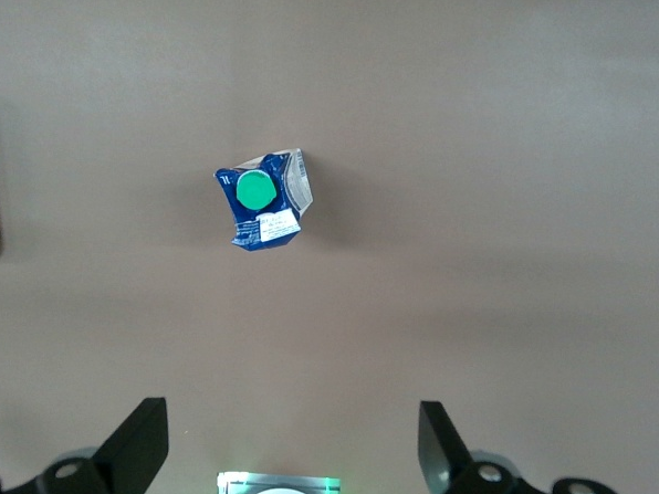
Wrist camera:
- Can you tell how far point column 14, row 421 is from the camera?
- I'd estimate 644 mm.
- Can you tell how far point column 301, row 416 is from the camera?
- I'd estimate 642 mm.
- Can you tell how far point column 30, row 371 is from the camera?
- I'd estimate 624 mm.
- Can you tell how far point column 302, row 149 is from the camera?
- I'd estimate 549 mm.
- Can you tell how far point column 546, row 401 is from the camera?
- I'd estimate 635 mm.
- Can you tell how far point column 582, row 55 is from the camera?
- I'd estimate 523 mm.
